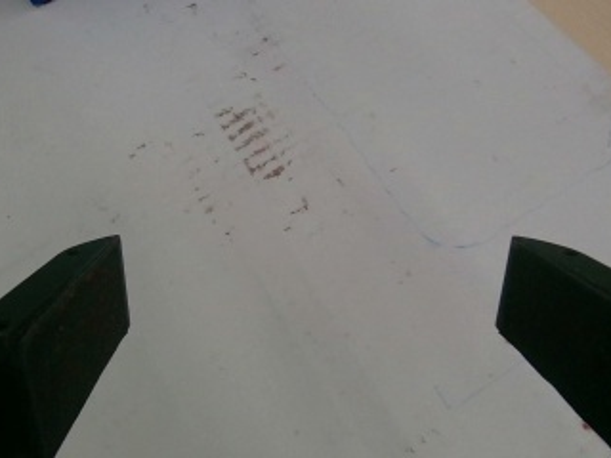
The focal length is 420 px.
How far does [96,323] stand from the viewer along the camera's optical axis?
7.8 centimetres

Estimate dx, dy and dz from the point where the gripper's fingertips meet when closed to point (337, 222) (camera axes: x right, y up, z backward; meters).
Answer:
(0.021, 0.011, -0.178)

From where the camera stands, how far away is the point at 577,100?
0.331 meters

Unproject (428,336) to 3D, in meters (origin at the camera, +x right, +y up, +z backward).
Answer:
(0.076, -0.068, -0.267)

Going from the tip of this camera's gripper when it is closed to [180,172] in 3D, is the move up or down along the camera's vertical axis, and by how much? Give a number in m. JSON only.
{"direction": "up", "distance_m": 0.048}

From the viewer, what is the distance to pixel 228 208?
0.291m

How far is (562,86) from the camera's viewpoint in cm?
33.5

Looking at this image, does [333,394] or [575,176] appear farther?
[575,176]

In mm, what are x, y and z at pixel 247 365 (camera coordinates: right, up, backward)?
(-37, -85, -257)

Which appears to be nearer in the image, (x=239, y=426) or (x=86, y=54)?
(x=239, y=426)

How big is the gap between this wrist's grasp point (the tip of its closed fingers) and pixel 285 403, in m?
0.170

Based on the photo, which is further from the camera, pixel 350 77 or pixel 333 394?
pixel 350 77

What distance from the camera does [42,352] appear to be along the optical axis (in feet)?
0.197

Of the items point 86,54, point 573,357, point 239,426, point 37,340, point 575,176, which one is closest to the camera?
point 37,340

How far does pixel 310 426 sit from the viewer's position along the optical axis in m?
0.246

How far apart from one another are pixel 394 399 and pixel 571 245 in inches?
6.27

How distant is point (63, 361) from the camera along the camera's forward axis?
0.066 m

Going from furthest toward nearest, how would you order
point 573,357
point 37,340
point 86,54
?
point 86,54, point 573,357, point 37,340

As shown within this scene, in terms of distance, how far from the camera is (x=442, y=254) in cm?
28.5

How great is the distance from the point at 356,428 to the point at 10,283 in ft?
0.808

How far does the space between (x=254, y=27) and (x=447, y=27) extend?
6.32 inches

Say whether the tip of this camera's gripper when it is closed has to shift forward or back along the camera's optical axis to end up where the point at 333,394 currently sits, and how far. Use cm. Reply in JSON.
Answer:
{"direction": "forward", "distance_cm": 14.0}

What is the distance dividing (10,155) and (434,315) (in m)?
0.330

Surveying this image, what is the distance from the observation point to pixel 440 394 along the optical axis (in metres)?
0.255

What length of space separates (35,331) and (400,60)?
13.38 inches

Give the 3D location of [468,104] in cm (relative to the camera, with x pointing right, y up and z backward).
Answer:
(12.4, 9.6, -32.7)

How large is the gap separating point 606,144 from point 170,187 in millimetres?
319
